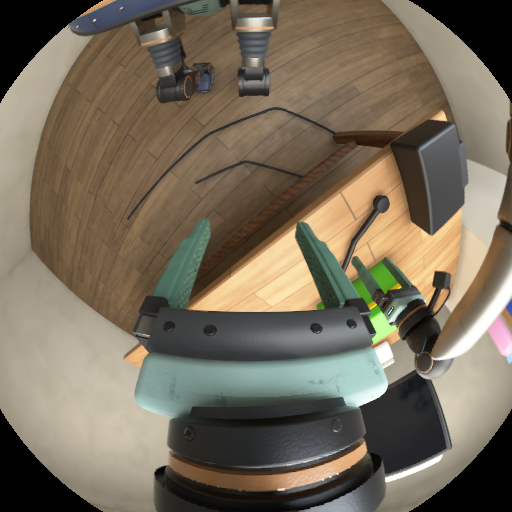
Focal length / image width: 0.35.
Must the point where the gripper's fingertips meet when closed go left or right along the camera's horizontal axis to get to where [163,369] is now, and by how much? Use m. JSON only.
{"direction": "left", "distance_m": 0.025}

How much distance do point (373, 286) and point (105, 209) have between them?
159.2cm

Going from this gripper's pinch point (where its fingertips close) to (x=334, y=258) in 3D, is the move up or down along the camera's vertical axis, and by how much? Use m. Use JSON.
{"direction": "down", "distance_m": 0.028}

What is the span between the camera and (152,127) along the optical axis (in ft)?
2.46

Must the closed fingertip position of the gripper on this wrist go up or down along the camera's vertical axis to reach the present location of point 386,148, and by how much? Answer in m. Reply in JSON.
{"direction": "up", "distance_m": 0.214}

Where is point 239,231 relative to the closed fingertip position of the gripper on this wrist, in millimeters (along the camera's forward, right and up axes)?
(709, -79, 94)

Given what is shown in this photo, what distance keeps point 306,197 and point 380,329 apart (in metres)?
0.89

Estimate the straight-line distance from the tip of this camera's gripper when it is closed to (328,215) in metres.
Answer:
0.25

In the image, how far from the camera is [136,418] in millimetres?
1221

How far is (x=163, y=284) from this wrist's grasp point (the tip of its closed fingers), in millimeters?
102

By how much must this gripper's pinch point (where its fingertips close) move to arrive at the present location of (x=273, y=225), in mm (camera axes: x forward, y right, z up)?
(1000, 118, 174)

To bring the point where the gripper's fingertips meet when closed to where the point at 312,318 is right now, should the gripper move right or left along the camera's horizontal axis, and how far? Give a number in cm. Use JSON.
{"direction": "right", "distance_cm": 2.3}

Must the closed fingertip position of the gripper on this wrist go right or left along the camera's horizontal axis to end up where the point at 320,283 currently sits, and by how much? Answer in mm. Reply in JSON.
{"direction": "right", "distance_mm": 43}

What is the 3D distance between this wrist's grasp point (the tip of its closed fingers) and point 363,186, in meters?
0.30

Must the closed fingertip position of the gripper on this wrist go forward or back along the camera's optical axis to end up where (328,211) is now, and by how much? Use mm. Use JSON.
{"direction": "forward", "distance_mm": 179}

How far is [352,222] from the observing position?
360mm

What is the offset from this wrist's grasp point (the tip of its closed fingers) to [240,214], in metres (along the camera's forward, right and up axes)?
(0.948, -0.096, 0.236)

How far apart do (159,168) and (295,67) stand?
101.4 centimetres

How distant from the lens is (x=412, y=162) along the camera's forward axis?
217 millimetres

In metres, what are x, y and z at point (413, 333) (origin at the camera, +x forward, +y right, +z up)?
(0.167, 0.222, -0.109)
